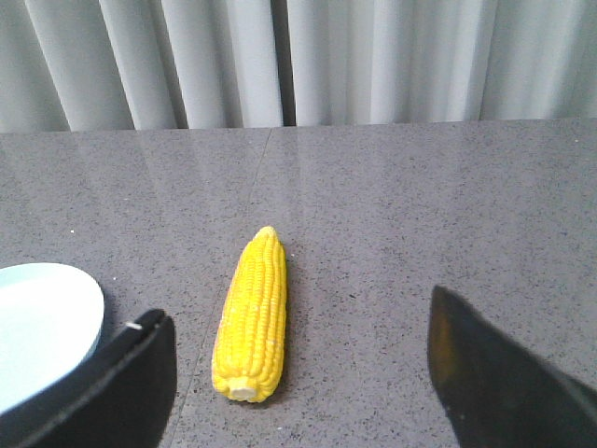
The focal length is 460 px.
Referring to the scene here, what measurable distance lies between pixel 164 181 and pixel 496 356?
0.562 meters

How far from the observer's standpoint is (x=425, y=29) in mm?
633

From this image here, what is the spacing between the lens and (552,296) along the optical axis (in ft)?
1.301

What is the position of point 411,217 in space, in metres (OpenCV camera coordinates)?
(0.127, 0.004, 0.502)

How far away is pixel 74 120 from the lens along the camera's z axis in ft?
2.461

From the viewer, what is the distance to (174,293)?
1.419ft

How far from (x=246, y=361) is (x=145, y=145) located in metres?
0.474

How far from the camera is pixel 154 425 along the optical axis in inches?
3.96

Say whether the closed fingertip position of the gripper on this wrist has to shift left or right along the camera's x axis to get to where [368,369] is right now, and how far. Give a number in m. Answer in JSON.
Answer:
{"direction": "right", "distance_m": 0.053}

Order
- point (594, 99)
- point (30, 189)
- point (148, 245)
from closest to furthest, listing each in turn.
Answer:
point (148, 245)
point (30, 189)
point (594, 99)

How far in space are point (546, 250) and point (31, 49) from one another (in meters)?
0.756

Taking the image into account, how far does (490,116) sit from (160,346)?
2.311 ft

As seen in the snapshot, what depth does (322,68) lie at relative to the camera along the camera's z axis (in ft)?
2.219

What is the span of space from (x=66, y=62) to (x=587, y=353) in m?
0.743

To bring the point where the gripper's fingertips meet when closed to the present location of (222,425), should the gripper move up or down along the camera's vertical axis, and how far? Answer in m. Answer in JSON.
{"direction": "down", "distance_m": 0.116}

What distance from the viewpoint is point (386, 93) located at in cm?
67.9

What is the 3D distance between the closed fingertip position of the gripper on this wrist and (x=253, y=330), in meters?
0.222

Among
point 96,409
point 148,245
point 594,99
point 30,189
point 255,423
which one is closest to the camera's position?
point 96,409

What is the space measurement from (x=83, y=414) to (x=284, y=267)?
341 millimetres

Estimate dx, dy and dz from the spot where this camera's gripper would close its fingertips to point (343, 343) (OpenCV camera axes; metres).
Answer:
(0.036, 0.073, 0.256)

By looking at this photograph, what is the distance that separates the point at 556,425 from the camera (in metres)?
0.064

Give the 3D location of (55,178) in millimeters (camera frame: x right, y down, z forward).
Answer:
(-327, -47, 631)

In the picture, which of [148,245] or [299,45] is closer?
[148,245]

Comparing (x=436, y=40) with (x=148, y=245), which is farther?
(x=436, y=40)

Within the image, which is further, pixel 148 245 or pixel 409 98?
pixel 409 98

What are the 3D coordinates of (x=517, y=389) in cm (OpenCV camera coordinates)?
(3.6, 2.9, 7.6)

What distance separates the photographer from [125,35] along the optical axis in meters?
0.662
